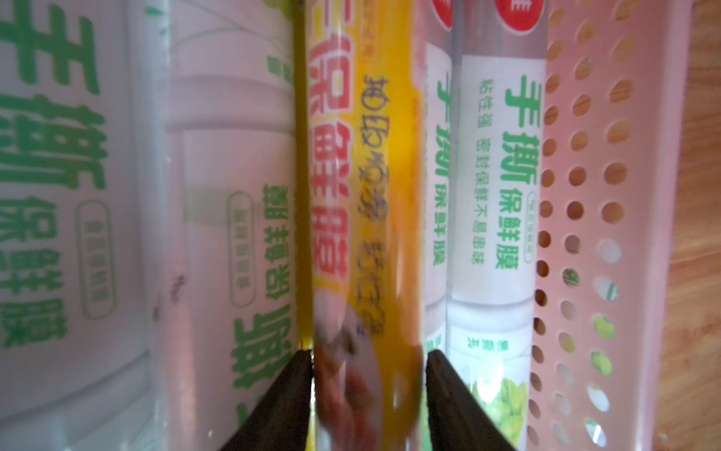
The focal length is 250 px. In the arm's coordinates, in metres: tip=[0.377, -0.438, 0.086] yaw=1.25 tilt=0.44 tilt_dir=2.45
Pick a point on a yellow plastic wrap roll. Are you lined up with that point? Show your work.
Yellow plastic wrap roll: pixel (364, 38)
Going straight down, the gripper lands at: (364, 361)
Error right in the picture ≈ -0.003 m
Error up in the picture ≈ 0.096 m
Picture right, in the arm's axes = (cos(yaw), sin(yaw)) = (cos(1.25), sin(1.25)) = (0.315, 0.949)
Picture up, in the arm's axes = (-sin(yaw), cos(yaw)) = (-0.949, 0.315)
Move = error right × picture right + error up × picture up = -0.003 × (0.315, 0.949) + 0.096 × (-0.949, 0.315) = (-0.092, 0.027) m
Target = tip + move = (0.377, -0.438) + (-0.092, 0.027) = (0.285, -0.411) m
Length of the move = √((-0.092)² + 0.027²) = 0.096 m
Lined up (within 0.02 m)? 0.096 ≥ 0.02, so no
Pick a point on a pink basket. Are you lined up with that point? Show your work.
Pink basket: pixel (617, 44)
Going straight down, the gripper lands at: (364, 361)
Error right in the picture ≈ 0.100 m
Error up in the picture ≈ 0.113 m
Picture right, in the arm's axes = (cos(yaw), sin(yaw)) = (cos(1.25), sin(1.25)) = (0.315, 0.949)
Picture up, in the arm's axes = (-sin(yaw), cos(yaw)) = (-0.949, 0.315)
Move = error right × picture right + error up × picture up = 0.100 × (0.315, 0.949) + 0.113 × (-0.949, 0.315) = (-0.076, 0.130) m
Target = tip + move = (0.377, -0.438) + (-0.076, 0.130) = (0.301, -0.308) m
Length of the move = √((-0.076)² + 0.130²) = 0.151 m
Lined up (within 0.02 m)? 0.151 ≥ 0.02, so no
